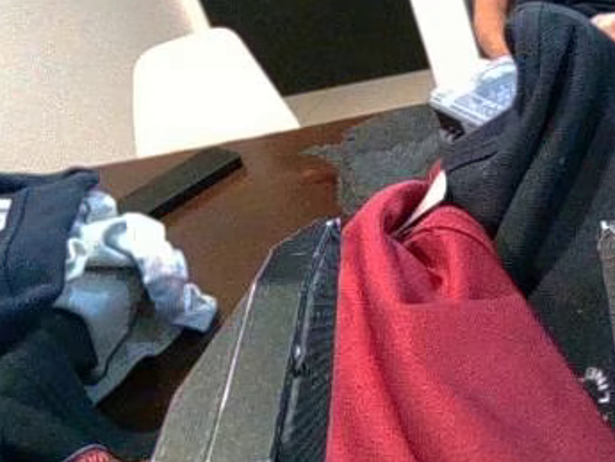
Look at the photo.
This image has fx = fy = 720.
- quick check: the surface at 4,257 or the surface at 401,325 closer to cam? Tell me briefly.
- The surface at 401,325.
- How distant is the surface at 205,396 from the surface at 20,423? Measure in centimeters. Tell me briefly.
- It's about 34.3 cm.
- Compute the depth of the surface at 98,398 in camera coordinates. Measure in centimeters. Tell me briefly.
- That's 50.7 cm.
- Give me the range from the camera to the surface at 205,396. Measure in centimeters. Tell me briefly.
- About 8.0 cm.
